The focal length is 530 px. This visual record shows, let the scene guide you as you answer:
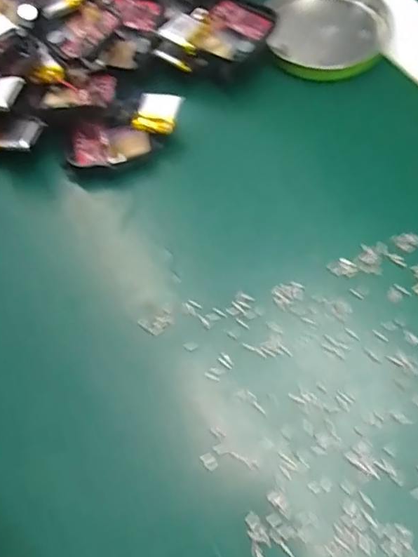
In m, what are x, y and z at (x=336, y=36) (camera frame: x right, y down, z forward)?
(0.070, -0.134, 0.282)

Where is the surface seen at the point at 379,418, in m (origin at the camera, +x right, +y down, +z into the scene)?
(0.062, 0.050, 0.201)

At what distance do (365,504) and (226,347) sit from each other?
2.83 inches

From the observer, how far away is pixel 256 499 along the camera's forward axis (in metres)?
0.19

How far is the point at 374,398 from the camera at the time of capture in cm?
20.4

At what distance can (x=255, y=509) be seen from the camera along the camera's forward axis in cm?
19.1

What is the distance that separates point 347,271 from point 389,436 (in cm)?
6.5

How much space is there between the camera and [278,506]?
191 millimetres

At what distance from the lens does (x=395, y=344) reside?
0.694 feet

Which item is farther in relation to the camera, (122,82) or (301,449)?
(122,82)

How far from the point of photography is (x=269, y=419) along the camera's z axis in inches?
7.98

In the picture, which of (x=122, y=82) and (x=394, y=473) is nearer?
(x=394, y=473)

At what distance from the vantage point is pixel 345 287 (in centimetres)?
22.2

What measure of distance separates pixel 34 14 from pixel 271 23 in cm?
12.2

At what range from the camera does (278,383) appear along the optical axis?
208mm

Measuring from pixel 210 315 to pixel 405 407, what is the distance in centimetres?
8.0

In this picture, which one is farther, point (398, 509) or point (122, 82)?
point (122, 82)

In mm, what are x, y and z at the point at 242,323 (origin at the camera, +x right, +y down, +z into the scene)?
(13, 17, 219)

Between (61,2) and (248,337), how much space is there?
0.19 m

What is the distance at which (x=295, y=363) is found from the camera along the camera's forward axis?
211 mm

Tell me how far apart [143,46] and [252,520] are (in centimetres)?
21.6
